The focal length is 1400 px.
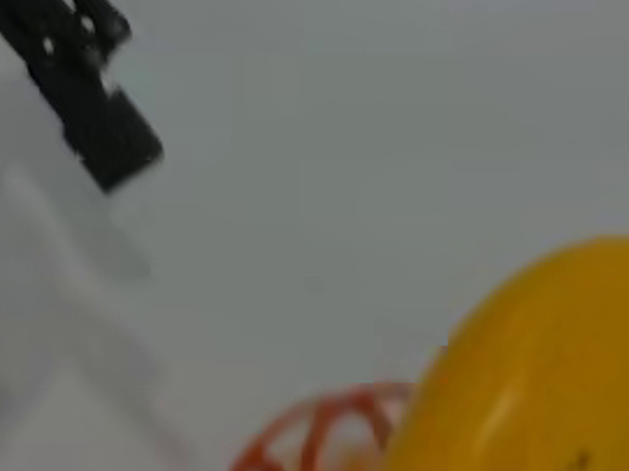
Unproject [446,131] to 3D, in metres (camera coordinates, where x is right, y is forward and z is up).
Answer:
(0.042, 0.457, 0.034)

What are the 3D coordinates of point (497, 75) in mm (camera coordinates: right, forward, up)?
(62, 482, 54)

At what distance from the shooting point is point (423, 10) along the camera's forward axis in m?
0.490

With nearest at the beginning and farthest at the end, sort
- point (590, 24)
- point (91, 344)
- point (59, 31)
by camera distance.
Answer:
1. point (59, 31)
2. point (91, 344)
3. point (590, 24)

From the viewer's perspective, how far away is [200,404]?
0.365 meters

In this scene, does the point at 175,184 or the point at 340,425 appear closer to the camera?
the point at 340,425

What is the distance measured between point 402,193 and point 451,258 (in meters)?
0.025

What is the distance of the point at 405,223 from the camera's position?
42.7cm

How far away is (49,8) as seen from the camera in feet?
0.997

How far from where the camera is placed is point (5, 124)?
0.398 m

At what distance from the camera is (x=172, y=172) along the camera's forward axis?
408mm

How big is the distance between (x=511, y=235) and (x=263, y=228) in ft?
0.264

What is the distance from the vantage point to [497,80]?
1.576ft

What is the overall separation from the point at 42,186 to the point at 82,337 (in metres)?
0.050

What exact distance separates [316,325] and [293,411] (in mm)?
29

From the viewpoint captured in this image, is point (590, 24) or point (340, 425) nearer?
point (340, 425)

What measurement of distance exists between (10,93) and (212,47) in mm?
72

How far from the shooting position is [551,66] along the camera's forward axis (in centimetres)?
49.4

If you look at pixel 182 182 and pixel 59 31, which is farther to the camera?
pixel 182 182

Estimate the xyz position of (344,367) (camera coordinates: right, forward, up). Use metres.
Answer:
(0.008, 0.387, -0.036)

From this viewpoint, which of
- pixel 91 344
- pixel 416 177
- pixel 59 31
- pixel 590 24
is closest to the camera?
pixel 59 31

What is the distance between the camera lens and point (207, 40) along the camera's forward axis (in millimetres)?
446

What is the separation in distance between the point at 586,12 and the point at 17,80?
0.715 feet
